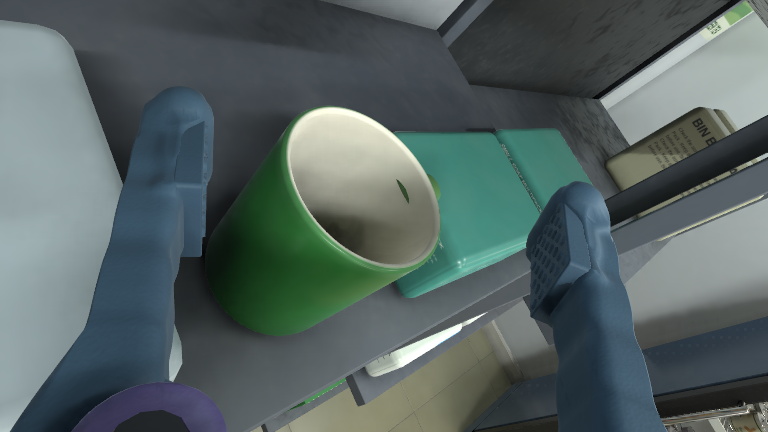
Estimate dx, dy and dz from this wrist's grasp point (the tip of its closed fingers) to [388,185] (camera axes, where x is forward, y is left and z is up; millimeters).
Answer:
(88, -2, 3)

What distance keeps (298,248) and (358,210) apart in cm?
8.1

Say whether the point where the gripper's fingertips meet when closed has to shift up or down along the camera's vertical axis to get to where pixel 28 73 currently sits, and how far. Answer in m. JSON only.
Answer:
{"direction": "up", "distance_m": 0.038}

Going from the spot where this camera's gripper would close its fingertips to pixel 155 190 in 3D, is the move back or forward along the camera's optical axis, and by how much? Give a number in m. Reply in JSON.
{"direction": "back", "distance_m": 0.047}

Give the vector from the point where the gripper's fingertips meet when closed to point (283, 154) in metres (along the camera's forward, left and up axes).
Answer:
(0.026, 0.037, 0.010)

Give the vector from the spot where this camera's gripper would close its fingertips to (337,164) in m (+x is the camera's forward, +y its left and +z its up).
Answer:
(0.091, 0.024, 0.014)

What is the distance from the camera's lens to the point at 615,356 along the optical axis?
86mm

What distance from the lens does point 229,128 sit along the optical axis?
27.4 centimetres

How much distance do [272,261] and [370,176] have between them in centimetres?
7.5

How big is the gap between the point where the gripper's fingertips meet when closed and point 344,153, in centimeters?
8.9

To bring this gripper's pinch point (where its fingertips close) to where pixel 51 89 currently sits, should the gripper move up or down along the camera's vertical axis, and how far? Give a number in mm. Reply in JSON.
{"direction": "up", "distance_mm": 33}

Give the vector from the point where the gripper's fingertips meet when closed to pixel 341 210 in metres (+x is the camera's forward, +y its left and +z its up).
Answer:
(0.112, 0.024, -0.009)

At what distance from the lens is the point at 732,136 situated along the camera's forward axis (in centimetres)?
38.5

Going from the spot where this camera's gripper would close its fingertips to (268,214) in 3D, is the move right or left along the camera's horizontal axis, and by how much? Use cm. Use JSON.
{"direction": "left", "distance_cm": 4.4}

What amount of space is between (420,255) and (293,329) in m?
0.081

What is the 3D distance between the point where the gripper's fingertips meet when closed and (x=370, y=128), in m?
0.077

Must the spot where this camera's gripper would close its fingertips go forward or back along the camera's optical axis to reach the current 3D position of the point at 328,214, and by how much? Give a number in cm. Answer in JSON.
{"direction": "forward", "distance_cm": 11.8}

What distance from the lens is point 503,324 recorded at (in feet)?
8.478

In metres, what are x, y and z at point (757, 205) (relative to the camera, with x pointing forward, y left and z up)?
(1.726, -1.468, 0.041)

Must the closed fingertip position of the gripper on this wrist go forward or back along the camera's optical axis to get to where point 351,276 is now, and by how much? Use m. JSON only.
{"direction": "forward", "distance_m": 0.031}
